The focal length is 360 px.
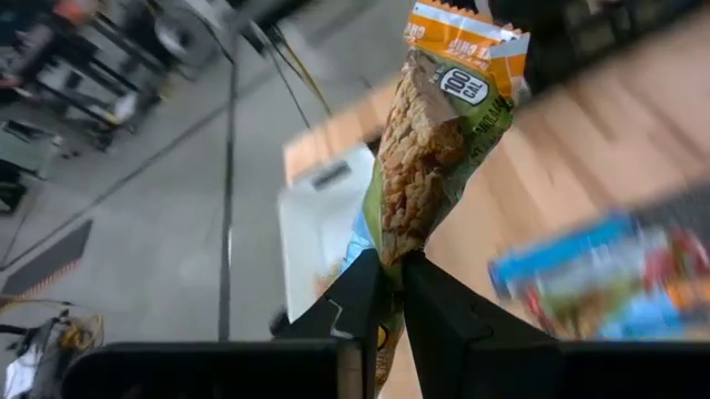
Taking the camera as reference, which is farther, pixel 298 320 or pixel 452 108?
pixel 452 108

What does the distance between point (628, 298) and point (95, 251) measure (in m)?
3.541

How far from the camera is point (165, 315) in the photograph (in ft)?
6.718

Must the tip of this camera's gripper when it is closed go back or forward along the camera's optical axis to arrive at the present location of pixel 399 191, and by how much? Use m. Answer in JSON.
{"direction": "back", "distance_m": 0.018}

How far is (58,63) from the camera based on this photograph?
318.8cm

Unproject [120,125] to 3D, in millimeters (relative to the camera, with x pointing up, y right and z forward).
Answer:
(785, -2424, 3627)

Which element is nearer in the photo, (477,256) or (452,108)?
(452,108)

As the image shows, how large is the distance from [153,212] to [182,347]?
3.055 meters

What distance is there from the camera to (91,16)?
3.128m

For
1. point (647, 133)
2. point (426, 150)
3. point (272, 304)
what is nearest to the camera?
point (426, 150)

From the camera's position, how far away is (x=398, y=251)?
3.70 inches

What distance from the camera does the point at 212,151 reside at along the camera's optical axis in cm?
263.1

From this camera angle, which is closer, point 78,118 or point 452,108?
point 452,108

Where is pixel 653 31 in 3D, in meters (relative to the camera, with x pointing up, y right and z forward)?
(0.181, 0.312, 0.375)

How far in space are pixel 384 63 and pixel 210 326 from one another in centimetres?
167.0

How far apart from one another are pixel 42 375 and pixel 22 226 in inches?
109.44

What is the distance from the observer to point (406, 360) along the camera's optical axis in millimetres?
366

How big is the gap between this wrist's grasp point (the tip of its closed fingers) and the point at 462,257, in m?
0.296

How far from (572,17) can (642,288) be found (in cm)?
30.1

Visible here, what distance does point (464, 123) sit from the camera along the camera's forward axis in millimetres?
87

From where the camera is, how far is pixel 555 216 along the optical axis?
35.3cm

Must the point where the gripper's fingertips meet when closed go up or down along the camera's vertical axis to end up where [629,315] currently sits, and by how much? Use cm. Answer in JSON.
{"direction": "down", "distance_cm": 6.6}

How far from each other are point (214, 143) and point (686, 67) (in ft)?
8.910

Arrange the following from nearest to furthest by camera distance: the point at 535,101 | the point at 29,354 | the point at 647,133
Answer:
the point at 647,133 → the point at 535,101 → the point at 29,354

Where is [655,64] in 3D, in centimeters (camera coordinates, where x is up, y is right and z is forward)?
(14.3, 30.7, 36.7)

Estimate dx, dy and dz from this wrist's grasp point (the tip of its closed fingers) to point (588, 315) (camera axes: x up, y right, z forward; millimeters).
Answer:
(-71, 174, 174)

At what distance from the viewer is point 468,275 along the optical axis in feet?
1.221
